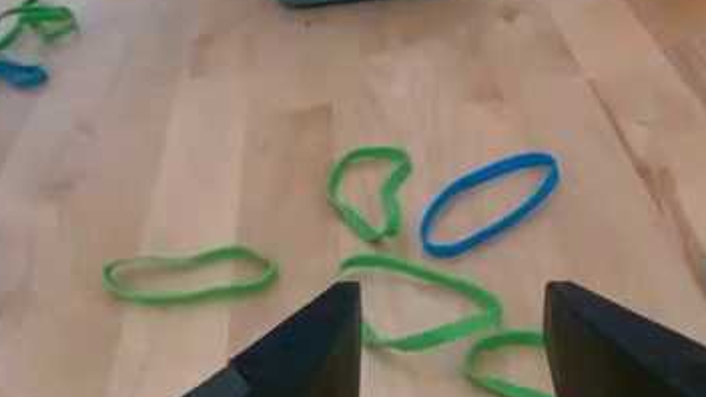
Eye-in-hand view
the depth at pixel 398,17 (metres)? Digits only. 0.424
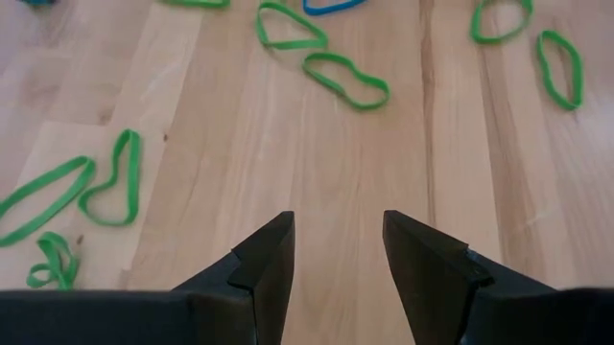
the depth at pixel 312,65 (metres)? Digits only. 0.249
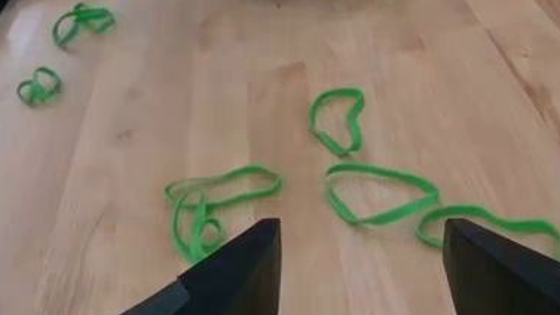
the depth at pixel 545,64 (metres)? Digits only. 0.311
